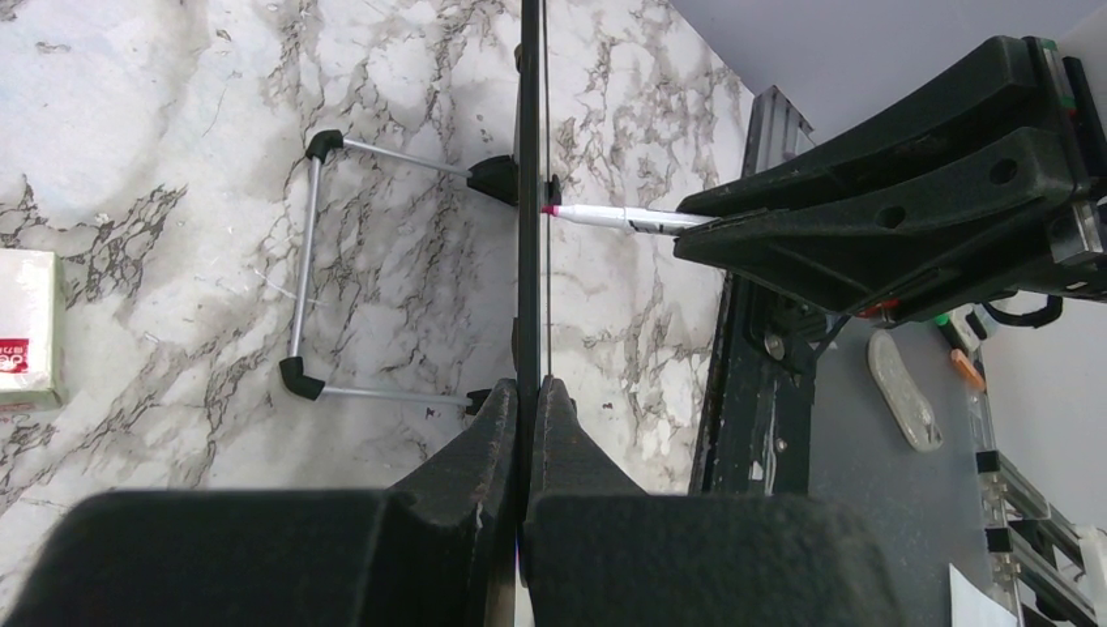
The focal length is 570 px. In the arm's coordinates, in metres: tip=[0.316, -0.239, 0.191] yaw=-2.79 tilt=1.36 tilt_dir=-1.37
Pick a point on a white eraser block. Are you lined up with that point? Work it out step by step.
White eraser block: pixel (33, 310)
Going straight down, the gripper lands at: (339, 484)
Offset right in the picture ≈ -0.128 m
Offset up in the picture ≈ 0.046 m
Picture right, in the arm's axes = (cos(yaw), sin(yaw)) = (cos(-2.79), sin(-2.79)) = (-0.939, -0.344)
Picture up, in the arm's axes = (-sin(yaw), cos(yaw)) = (0.344, -0.939)
Move = offset right × picture right + offset up × picture up = -0.128 × (-0.939, -0.344) + 0.046 × (0.344, -0.939) = (0.136, 0.001) m
New position = tip + move = (0.316, -0.239) + (0.136, 0.001) = (0.452, -0.238) m
Length of the move = √(0.136² + 0.001²) = 0.136 m
Lined up (within 0.02 m)? 0.136 ≥ 0.02, so no
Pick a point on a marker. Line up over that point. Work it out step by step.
Marker: pixel (662, 222)
Going straight down, the gripper lands at: (339, 484)
Offset right in the picture ≈ 0.071 m
Offset up in the picture ≈ 0.090 m
Picture right, in the arm's axes = (cos(yaw), sin(yaw)) = (cos(-2.79), sin(-2.79)) = (-0.939, -0.344)
Picture up, in the arm's axes = (-sin(yaw), cos(yaw)) = (0.344, -0.939)
Move = offset right × picture right + offset up × picture up = 0.071 × (-0.939, -0.344) + 0.090 × (0.344, -0.939) = (-0.036, -0.109) m
New position = tip + move = (0.316, -0.239) + (-0.036, -0.109) = (0.280, -0.348) m
Length of the move = √((-0.036)² + (-0.109)²) = 0.115 m
Lined up to begin with (within 0.02 m)? 0.115 ≥ 0.02, so no
